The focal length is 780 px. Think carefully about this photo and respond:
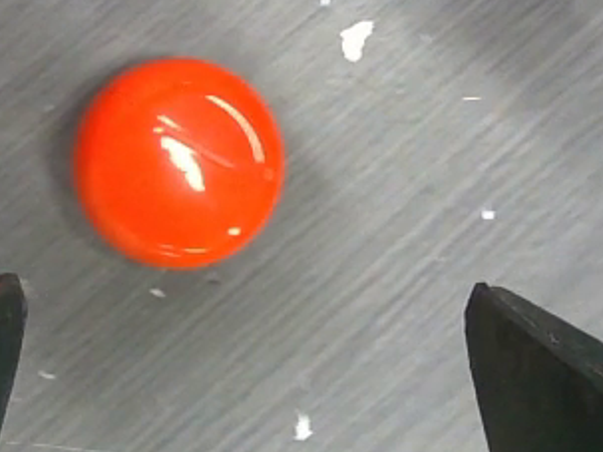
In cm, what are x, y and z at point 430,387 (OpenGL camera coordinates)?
(3.7, -4.6, -22.9)

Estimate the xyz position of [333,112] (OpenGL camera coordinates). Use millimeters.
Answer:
(8, 30, -203)

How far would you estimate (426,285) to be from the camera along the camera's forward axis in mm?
222

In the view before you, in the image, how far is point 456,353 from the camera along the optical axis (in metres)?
0.229

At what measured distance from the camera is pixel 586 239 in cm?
23.5

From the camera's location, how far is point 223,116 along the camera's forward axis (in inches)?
6.97

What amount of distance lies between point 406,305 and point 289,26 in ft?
0.273

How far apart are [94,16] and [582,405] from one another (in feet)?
0.448

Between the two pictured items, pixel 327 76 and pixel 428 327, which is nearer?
pixel 327 76

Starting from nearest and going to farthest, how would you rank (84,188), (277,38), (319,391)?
(84,188)
(277,38)
(319,391)

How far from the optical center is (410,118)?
0.691 feet

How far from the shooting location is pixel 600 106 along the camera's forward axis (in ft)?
0.746

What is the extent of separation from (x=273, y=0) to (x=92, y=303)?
8.8 centimetres

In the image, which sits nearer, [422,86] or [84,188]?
[84,188]

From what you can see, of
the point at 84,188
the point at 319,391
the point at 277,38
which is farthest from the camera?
the point at 319,391

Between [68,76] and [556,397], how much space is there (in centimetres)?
13.0

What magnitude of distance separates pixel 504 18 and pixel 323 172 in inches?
2.56

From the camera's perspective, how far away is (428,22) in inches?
8.13

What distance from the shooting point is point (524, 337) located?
120 millimetres

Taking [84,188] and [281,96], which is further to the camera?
[281,96]

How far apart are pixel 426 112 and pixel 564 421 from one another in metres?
0.119

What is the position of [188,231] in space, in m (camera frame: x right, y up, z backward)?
(-0.026, -0.001, -0.179)

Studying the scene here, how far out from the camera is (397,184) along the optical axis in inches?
8.38
